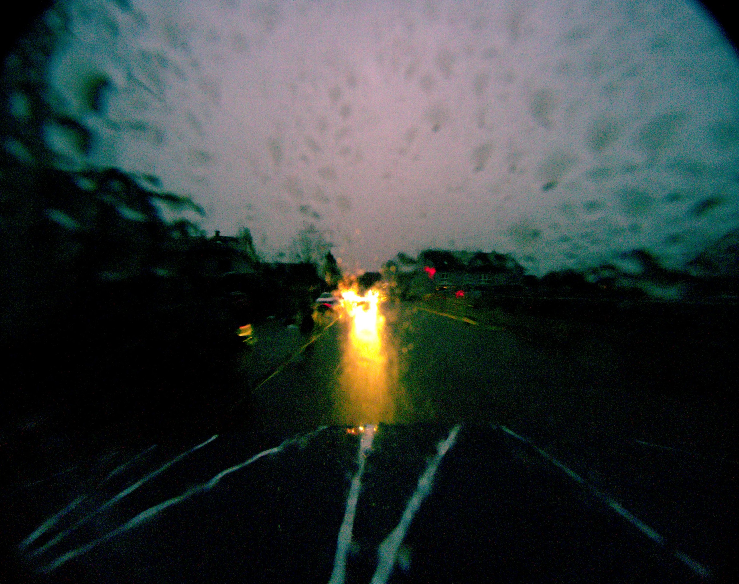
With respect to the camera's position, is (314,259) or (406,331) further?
(314,259)

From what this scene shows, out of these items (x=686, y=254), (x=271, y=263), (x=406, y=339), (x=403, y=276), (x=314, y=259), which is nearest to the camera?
(x=406, y=339)

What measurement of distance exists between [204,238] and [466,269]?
158 feet

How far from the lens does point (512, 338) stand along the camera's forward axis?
836 centimetres

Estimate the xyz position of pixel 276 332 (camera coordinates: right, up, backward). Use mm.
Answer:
(-3998, -1579, -11035)

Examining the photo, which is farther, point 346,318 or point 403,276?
point 403,276

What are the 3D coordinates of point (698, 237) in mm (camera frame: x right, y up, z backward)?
(17814, 3139, -14128)

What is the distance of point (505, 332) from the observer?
898 centimetres

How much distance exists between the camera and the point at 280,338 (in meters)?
9.74

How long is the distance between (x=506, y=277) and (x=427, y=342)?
194ft

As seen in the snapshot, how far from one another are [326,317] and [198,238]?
3198 centimetres

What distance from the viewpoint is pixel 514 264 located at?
61.4m

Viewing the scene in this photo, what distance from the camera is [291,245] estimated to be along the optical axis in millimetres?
13170

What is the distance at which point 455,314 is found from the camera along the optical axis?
15.2m

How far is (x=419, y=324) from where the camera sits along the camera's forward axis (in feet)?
43.4

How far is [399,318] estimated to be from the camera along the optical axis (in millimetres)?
16381

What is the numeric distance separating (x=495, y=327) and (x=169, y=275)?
76.2 ft

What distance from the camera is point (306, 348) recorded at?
8109 mm

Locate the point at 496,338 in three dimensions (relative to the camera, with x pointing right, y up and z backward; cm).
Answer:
(424, -146, -875)

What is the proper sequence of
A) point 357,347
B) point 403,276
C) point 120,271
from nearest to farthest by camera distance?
1. point 357,347
2. point 120,271
3. point 403,276

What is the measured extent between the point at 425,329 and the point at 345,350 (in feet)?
15.2

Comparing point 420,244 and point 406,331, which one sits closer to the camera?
point 406,331

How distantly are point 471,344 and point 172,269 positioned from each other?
23.0 m
